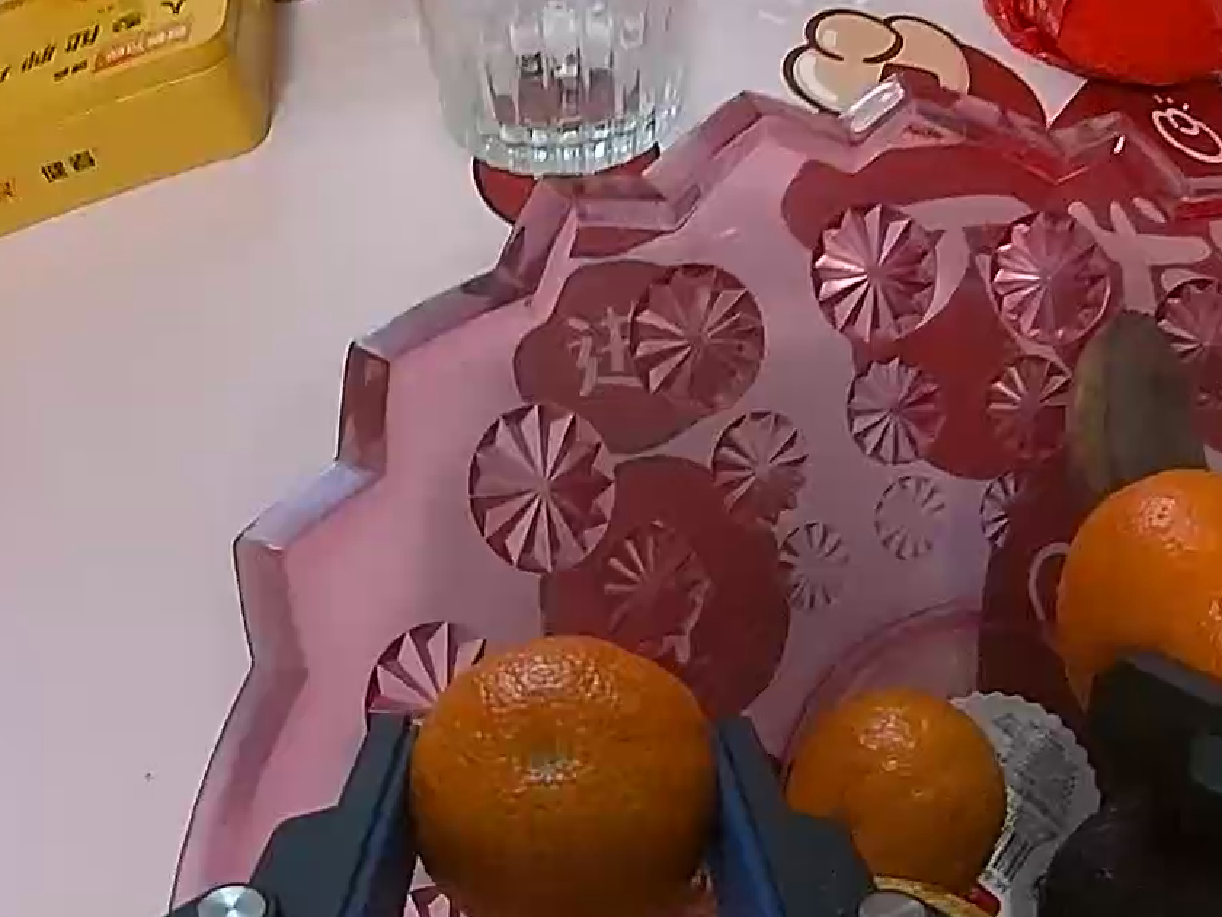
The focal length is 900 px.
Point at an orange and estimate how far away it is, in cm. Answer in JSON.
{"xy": [565, 763], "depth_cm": 9.9}
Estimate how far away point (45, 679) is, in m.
0.198
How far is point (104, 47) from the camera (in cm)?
23.4
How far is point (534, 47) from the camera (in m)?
0.213
